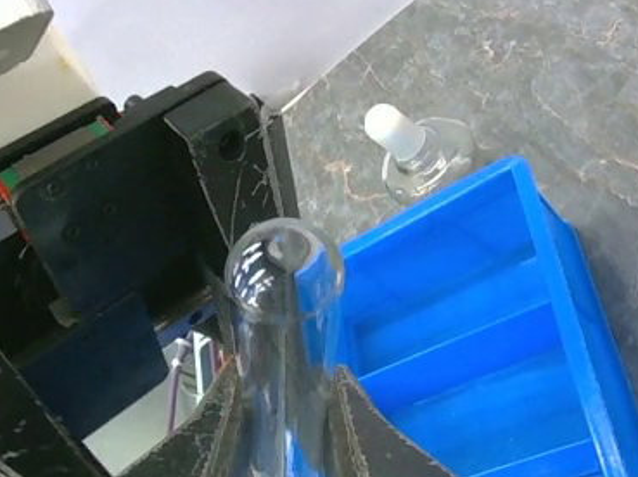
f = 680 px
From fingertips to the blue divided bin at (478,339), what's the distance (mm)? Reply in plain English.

Around 286 millimetres, I'd say.

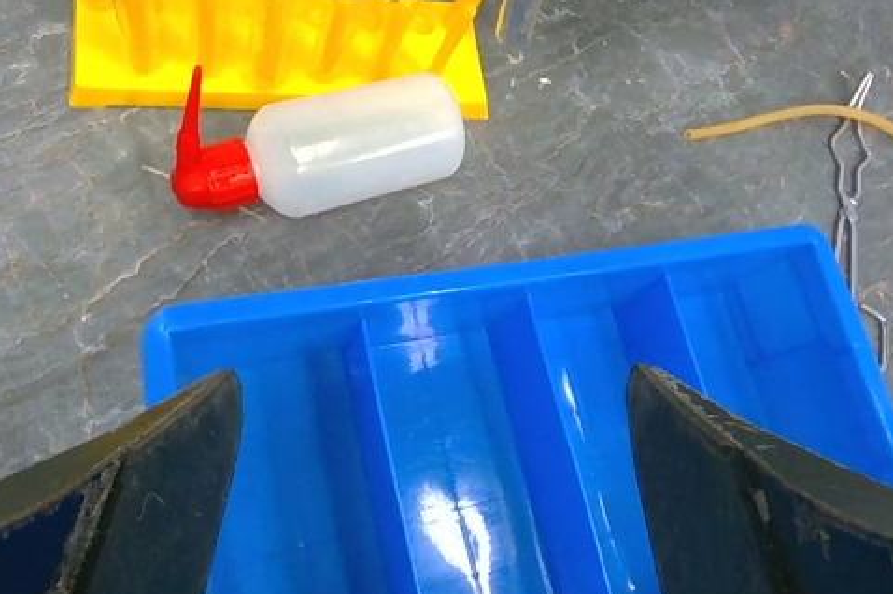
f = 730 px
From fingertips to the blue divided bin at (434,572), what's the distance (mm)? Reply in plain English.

Around 238 millimetres, I'd say.

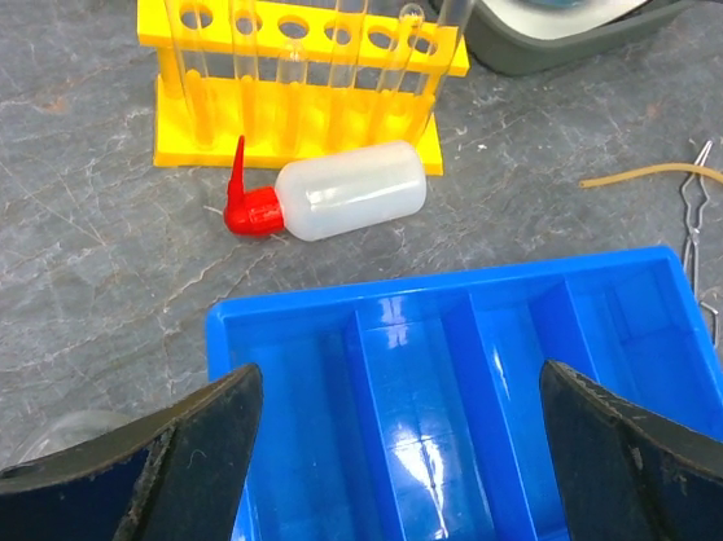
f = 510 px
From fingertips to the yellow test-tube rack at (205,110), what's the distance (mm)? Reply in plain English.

Around 301 millimetres, I'd say.

